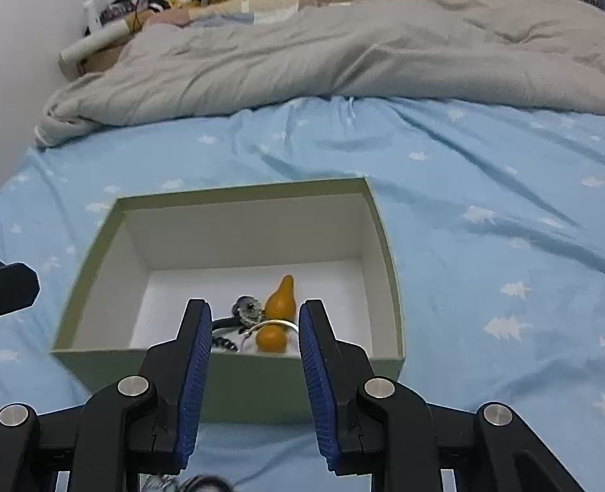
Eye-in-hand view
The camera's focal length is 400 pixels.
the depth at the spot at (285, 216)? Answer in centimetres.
approx. 36.8 cm

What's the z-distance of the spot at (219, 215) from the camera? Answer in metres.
approx. 0.366 m

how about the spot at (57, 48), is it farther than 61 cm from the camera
yes

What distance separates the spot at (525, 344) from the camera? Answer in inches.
approx. 12.5 in

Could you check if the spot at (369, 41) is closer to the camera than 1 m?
yes

